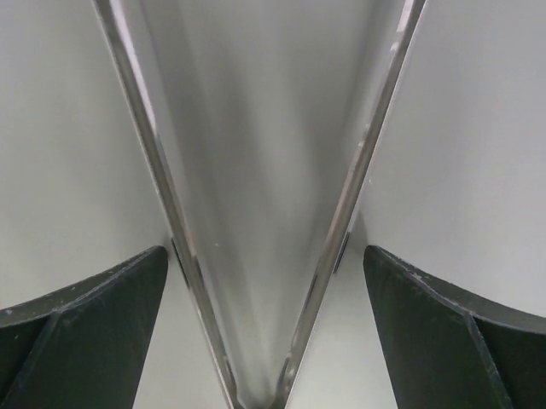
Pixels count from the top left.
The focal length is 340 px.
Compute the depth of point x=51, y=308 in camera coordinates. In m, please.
0.078 m
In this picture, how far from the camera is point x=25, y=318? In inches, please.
2.8 in
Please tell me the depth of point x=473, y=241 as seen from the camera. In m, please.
0.150 m
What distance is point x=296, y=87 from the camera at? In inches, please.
5.1 in
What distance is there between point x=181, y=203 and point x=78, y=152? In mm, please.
46 mm
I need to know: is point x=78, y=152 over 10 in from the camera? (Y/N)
N
